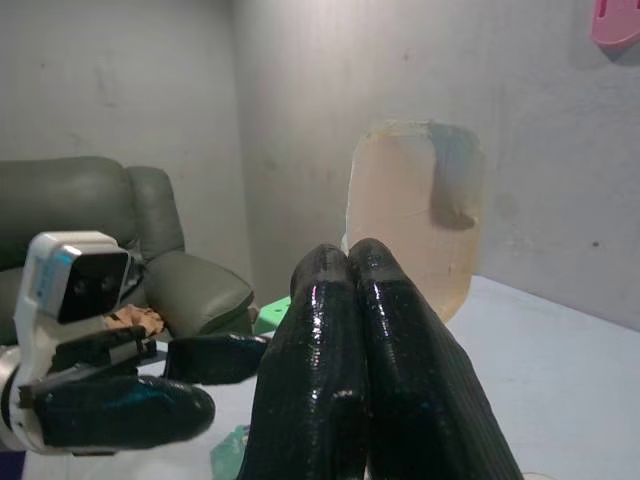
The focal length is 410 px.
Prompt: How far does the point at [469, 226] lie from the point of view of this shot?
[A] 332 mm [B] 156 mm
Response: [B] 156 mm

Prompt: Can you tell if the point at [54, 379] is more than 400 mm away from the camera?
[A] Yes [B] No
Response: [B] No

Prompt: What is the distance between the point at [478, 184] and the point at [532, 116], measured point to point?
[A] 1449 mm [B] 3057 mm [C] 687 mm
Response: [C] 687 mm

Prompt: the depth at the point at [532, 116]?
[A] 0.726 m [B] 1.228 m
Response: [A] 0.726 m

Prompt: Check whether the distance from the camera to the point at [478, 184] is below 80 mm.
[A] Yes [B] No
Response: [B] No

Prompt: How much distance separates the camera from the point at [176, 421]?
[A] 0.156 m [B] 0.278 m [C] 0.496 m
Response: [A] 0.156 m

